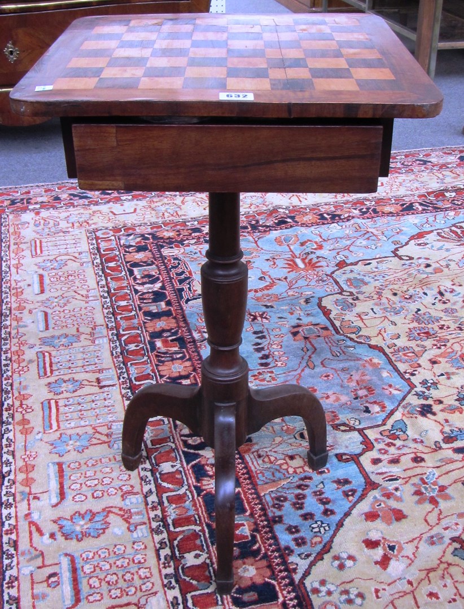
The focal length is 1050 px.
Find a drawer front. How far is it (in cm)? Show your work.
Position in the image: (228, 158)
Edges: (75, 155), (380, 160)
Span in pixels = √((380 - 75)² + (160 - 155)²) = 305 px
Actual span ≈ 35.0 cm
Depth = focal length · actual span / span in pixels = 1050 · 35.0 / 305 = 120.5 cm
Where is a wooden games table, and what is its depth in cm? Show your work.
Position in the image: (228, 150)
Edges: (220, 593), (228, 17)
Span in pixels = √((228 - 220)² + (593 - 17)²) = 576 px
Actual span ≈ 68.3 cm
Depth = focal length · actual span / span in pixels = 1050 · 68.3 / 576 = 124.5 cm
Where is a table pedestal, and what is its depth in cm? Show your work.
Position in the image: (222, 384)
Edges: (222, 192), (226, 591)
Span in pixels = √((226 - 222)² + (591 - 192)²) = 399 px
Actual span ≈ 56.4 cm
Depth = focal length · actual span / span in pixels = 1050 · 56.4 / 399 = 148.4 cm
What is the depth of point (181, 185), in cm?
122.0
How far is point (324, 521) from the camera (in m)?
1.481
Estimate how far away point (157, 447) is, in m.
1.636
